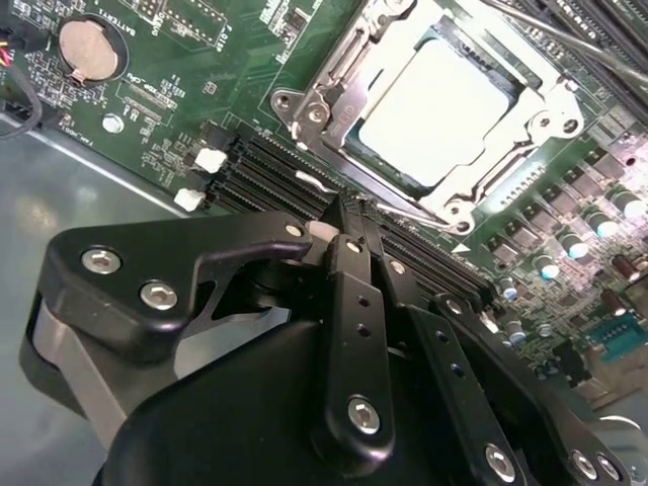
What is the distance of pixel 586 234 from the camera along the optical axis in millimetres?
177

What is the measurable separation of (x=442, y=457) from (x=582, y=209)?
0.478 feet

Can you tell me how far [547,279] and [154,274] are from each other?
185 millimetres

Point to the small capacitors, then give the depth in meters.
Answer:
(606, 221), 0.165 meters

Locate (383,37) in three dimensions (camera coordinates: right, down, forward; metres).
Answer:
(0.020, -0.067, 0.132)

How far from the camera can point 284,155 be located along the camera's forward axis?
0.161 metres

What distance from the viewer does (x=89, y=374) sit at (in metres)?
0.065

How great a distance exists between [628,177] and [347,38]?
0.127 meters

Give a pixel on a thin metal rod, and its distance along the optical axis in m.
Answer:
[567,35], 0.132 m

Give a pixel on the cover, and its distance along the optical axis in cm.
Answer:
[553,111], 14.5 cm

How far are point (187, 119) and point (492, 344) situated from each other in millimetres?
134

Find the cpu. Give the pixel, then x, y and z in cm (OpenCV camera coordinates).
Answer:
[431,107], at (3.9, -4.7, 14.2)

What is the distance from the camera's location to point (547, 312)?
20.6cm

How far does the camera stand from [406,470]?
6.4cm

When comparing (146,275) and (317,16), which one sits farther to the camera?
(317,16)

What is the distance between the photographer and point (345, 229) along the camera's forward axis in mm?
132

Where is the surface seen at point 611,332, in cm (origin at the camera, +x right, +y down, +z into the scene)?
(14.9, 4.7, 20.4)

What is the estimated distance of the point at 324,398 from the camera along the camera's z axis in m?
0.063

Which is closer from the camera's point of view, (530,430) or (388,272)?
(530,430)

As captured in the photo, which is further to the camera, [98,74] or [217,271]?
[98,74]

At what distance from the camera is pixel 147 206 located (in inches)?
6.57
